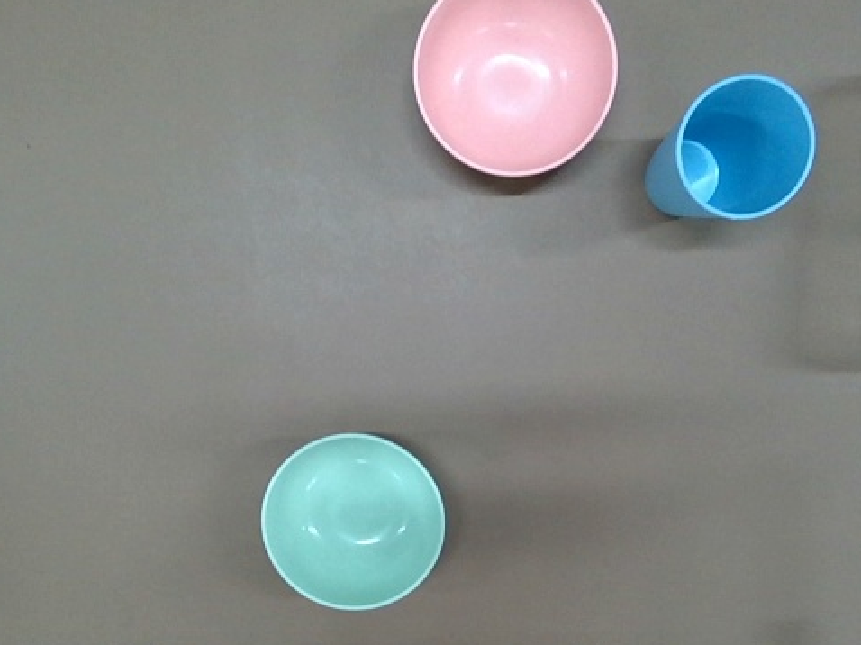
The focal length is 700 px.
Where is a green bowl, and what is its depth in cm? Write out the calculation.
Position in the image: (350, 510)
Edges: (262, 522), (444, 522)
Size in pixels = 444 - 262 = 182 px
Actual size ~ 13.8 cm
Depth = focal length * actual size / size in pixels = 700 * 13.8 / 182 = 53.1 cm
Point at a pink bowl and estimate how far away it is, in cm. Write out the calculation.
Position in the image: (514, 60)
Edges: (415, 77), (616, 77)
Size in pixels = 616 - 415 = 201 px
Actual size ~ 13.6 cm
Depth = focal length * actual size / size in pixels = 700 * 13.6 / 201 = 47.4 cm
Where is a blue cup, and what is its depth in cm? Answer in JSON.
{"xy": [735, 159], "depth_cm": 48.9}
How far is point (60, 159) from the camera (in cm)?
52.4
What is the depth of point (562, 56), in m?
0.49
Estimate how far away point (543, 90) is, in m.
0.50
